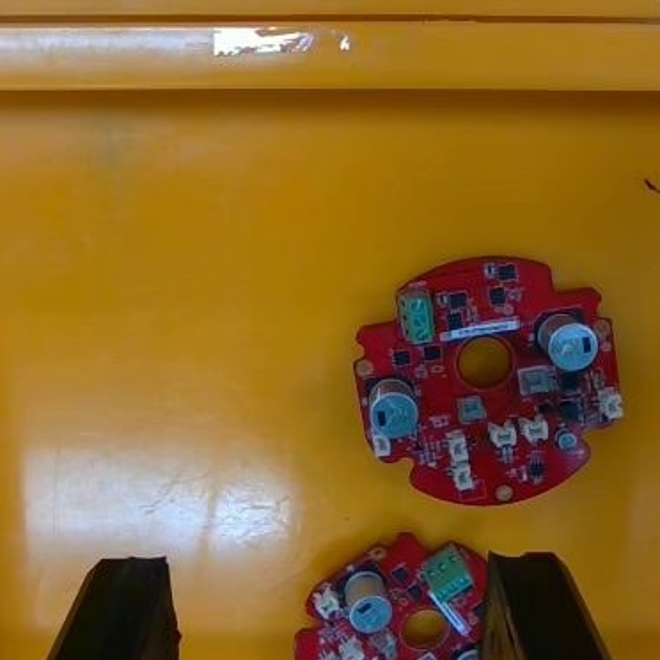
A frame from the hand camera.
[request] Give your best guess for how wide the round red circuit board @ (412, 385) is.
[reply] 92 millimeters
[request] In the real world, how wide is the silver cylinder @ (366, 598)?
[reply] 15 millimeters
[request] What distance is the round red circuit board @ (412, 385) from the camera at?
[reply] 246 millimeters
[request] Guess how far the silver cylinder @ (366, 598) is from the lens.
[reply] 256 millimeters
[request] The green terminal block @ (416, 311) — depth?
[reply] 235 millimeters
